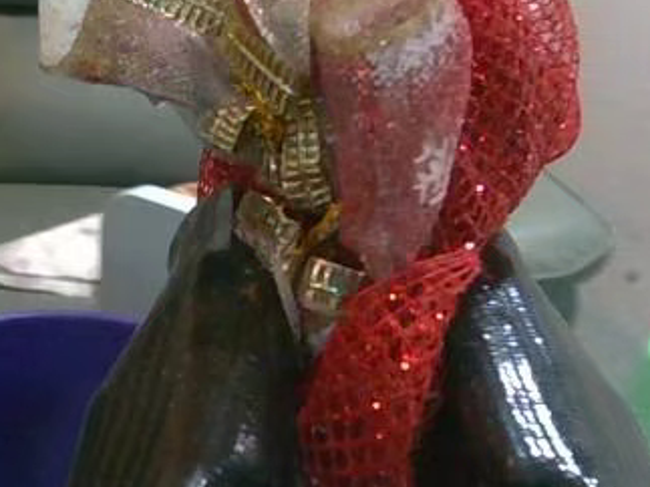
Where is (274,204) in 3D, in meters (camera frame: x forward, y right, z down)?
(0.068, -0.004, -0.003)

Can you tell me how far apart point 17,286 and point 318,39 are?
88.4cm

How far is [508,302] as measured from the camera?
64 mm

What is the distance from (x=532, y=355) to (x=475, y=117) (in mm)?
19

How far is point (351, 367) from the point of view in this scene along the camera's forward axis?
6.2cm

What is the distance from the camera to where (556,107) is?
6.7cm

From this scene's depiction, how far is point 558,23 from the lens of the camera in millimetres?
67

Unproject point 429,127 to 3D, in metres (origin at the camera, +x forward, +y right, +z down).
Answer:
(0.061, 0.008, -0.009)

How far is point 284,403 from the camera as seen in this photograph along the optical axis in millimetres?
60

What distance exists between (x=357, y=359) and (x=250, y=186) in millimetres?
19

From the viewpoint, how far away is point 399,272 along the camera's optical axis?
64mm

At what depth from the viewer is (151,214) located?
0.69 metres

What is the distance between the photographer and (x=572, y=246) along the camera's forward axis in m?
0.85

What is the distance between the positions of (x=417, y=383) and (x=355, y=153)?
0.02 meters

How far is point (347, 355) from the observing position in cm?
6.2

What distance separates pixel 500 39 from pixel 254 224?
0.03 meters

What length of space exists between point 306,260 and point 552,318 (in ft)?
0.06

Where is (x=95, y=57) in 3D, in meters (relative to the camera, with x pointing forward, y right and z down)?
(0.069, -0.020, -0.016)
